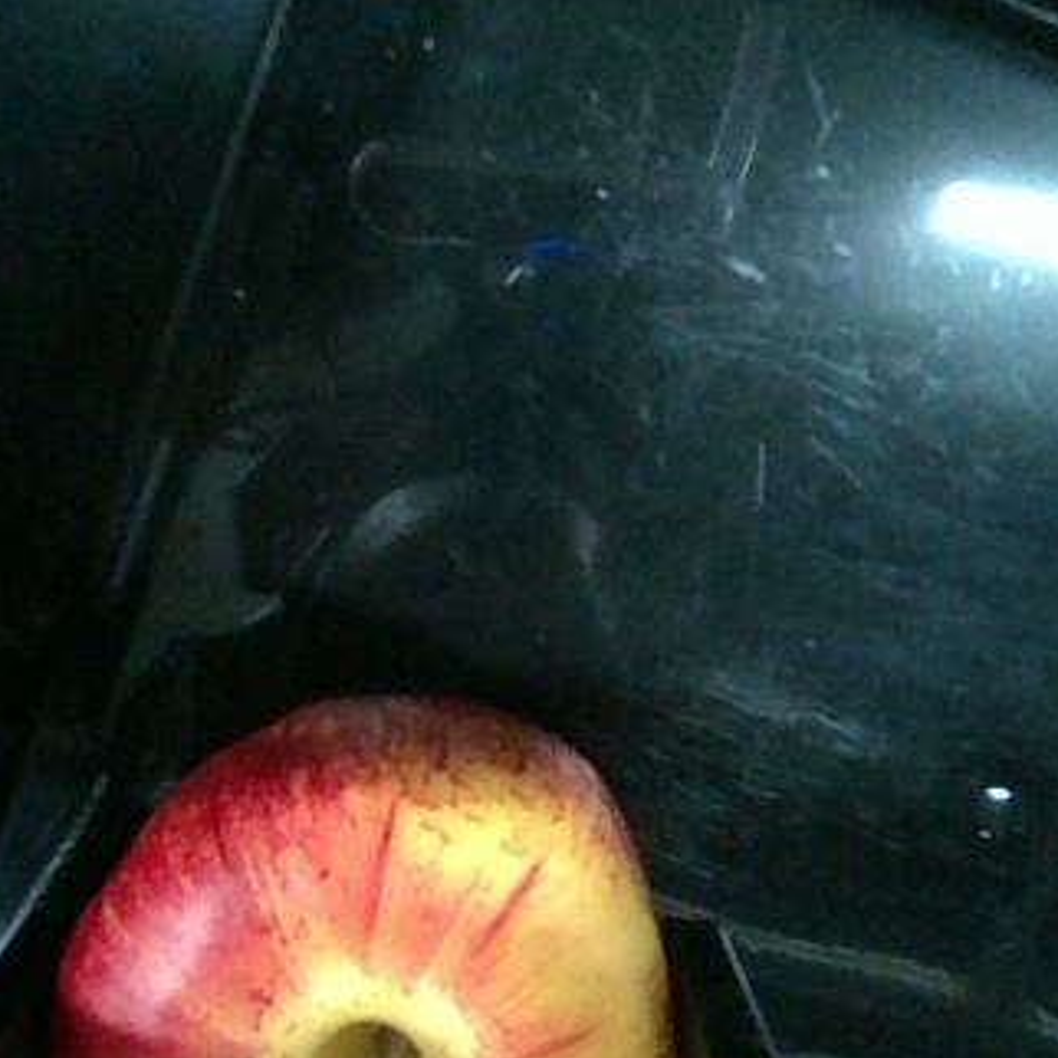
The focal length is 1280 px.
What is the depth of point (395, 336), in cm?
19.3
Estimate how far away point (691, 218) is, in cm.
18.5
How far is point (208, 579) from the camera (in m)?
0.206
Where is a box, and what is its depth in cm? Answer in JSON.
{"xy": [773, 389], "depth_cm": 19.0}
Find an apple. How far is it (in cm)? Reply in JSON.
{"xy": [372, 1016], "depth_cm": 12.8}
